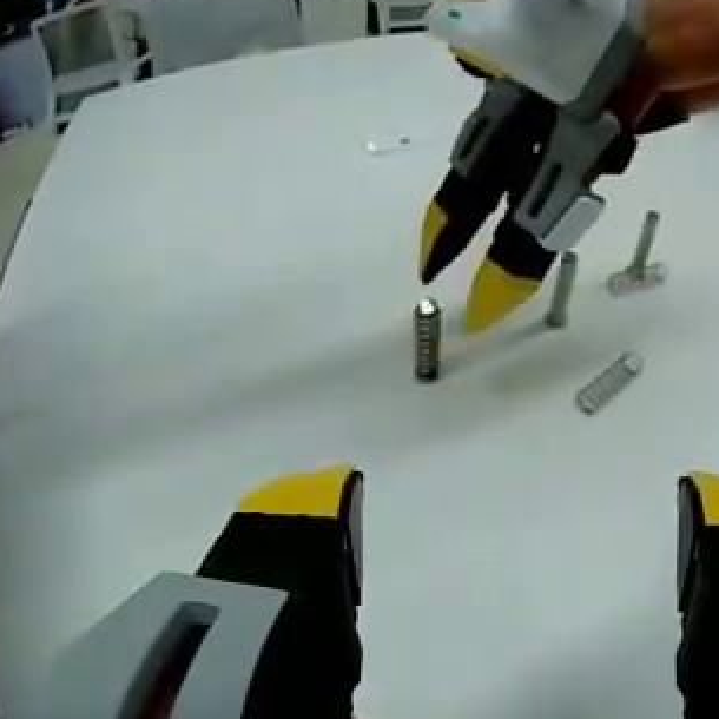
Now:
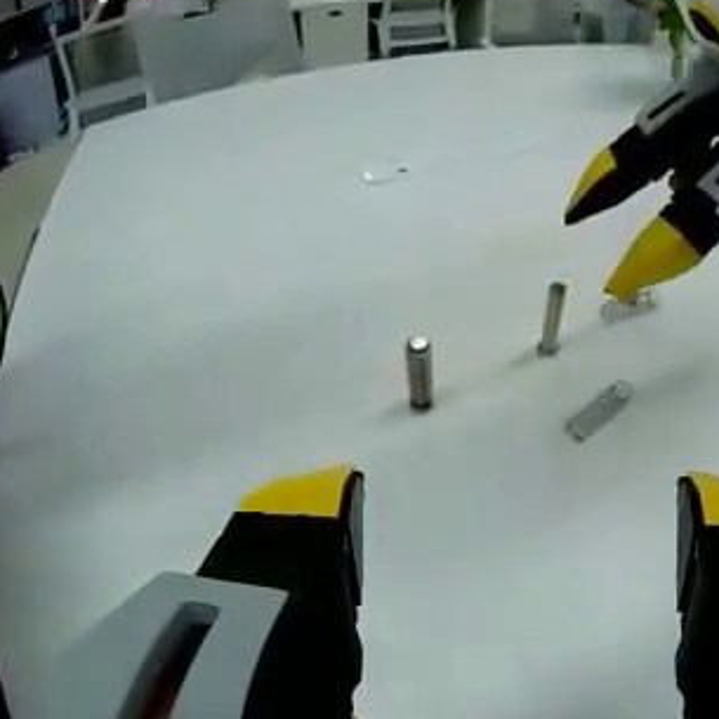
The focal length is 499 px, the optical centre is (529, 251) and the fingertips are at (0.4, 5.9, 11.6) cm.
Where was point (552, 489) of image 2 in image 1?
[558, 465]
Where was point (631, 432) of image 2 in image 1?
[639, 406]
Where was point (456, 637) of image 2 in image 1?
[459, 621]
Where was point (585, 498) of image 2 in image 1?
[594, 473]
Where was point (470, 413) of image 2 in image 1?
[476, 384]
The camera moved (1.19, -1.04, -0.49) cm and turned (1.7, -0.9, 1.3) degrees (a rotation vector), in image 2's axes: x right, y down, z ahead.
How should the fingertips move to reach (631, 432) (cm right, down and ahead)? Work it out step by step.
In image 1: (639, 406)
Lens distortion: small
With the camera's turn undone = (639, 406) rotated by (-1.7, 0.9, -1.3) degrees = (652, 420)
Parallax in x = 652 - 631 = 21 px
Pixels from centre = 652 - 529 = 123 px
Depth = (focal length × move right - pixels from centre × move ahead) / parallax = (499 × 1.19 - 123 × (-0.49)) / 21 = (593.81 - (-60.27)) / 21 = 654.08 / 21 = 31.1 cm
Right of the camera ≈ 6.8 cm
Down from the camera ≈ 12.0 cm
From the fingertips = (right, down, depth) - fingertips = (6.8, 12.0, 31.1) - (0.4, 5.9, 11.6) = (6.4, 6.1, 19.5) cm
If I closed now, would that point be between the fingertips? no
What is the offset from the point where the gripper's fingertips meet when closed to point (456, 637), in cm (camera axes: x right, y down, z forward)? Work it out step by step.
In image 1: (459, 621)
Lens distortion: too large to triangulate
Estimated depth ≈ 18.5 cm
Right of the camera ≈ -3.5 cm
Down from the camera ≈ 18.5 cm
From the fingertips = (right, down, depth) - fingertips = (-3.5, 18.5, 18.5) - (0.4, 5.9, 11.6) = (-3.9, 12.6, 6.9) cm
If I closed now, would that point be between the fingertips? no
